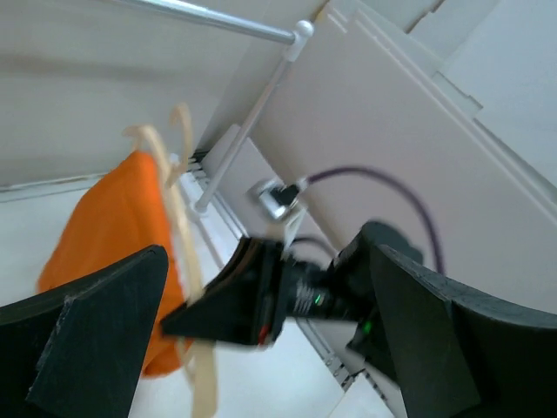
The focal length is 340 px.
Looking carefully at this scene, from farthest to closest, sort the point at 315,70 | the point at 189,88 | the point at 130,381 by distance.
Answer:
the point at 315,70, the point at 189,88, the point at 130,381

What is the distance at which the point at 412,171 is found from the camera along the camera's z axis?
76.5 cm

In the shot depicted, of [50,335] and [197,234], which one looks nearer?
[50,335]

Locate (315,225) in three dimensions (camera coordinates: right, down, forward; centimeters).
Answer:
(9.0, 2.9, 88.8)

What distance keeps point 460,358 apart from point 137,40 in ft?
2.174

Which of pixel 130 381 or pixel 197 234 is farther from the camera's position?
pixel 197 234

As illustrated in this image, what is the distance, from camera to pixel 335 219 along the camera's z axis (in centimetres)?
90.4

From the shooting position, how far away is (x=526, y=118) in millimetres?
1394

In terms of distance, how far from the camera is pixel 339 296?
34.0cm

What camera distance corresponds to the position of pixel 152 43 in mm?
598

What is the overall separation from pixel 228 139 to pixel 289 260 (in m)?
0.744

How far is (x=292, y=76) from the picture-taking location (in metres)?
0.918

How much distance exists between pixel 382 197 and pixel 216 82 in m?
0.477

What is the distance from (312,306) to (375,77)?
2.084ft

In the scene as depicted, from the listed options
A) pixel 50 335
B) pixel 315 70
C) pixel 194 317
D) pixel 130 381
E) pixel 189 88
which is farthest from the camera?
pixel 315 70

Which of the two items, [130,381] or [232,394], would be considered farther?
[232,394]

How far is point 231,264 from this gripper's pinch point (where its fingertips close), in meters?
0.199

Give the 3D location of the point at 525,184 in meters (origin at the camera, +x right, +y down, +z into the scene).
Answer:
(0.467, -0.057, 0.644)

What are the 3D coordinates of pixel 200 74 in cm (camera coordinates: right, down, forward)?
(-17.5, -30.3, 73.8)

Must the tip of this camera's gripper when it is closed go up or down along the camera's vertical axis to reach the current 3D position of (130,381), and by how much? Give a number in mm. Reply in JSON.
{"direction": "down", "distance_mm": 40}

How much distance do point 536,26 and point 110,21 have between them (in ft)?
5.103

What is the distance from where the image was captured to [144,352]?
0.126 meters

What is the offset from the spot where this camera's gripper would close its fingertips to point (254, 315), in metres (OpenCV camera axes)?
(-0.018, 0.076, 0.159)

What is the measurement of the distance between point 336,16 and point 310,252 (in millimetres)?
588

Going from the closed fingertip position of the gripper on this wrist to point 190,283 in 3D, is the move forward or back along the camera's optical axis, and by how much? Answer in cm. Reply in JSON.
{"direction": "forward", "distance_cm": 16.6}

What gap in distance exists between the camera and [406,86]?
744 mm

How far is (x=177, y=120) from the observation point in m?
0.809
